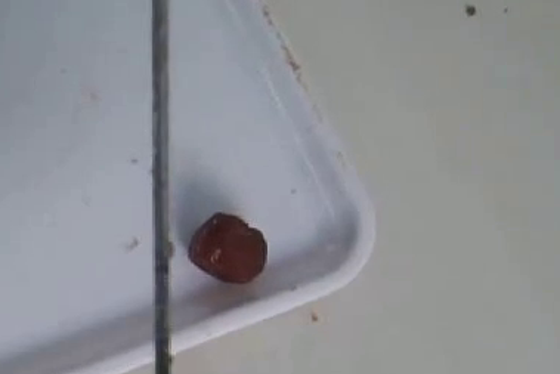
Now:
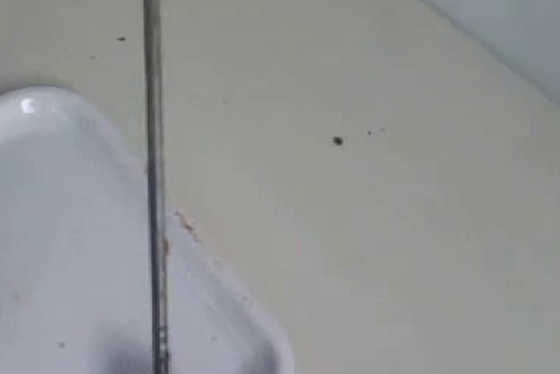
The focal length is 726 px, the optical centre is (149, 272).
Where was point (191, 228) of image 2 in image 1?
[296, 66]
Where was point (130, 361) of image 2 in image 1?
[205, 193]
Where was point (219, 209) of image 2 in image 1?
[329, 55]
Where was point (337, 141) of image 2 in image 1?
[469, 10]
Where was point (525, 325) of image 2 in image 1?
out of view
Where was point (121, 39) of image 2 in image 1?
out of view
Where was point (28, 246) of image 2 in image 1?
[118, 46]
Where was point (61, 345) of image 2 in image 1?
[134, 159]
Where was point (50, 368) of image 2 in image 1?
[119, 181]
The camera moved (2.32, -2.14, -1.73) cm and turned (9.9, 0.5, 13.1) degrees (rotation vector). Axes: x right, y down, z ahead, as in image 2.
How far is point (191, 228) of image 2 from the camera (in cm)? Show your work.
Match in image 1: (296, 66)
Lens distortion: small
Without the rotation = (296, 66) rotated by (-9.9, -0.5, -13.1) degrees = (250, 170)
Shift in x = 250 - 191 = 59 px
Pixels from centre = 250 - 149 = 101 px
Depth = (focal length × move right - pixels from centre × move ahead) / shift = (726 × 2.32 - 101 × (-1.73)) / 59 = (1684.32 - (-174.73)) / 59 = 1859.05 / 59 = 31.5 cm
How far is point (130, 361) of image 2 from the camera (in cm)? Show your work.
Match in image 1: (205, 193)
Lens distortion: small
Without the rotation = (205, 193) rotated by (-9.9, -0.5, -13.1) degrees = (193, 308)
Shift in x = 193 - 130 = 63 px
Pixels from centre = 193 - 149 = 44 px
Depth = (focal length × move right - pixels from centre × move ahead) / shift = (726 × 2.32 - 44 × (-1.73)) / 63 = (1684.32 - (-76.12)) / 63 = 1760.44 / 63 = 27.9 cm
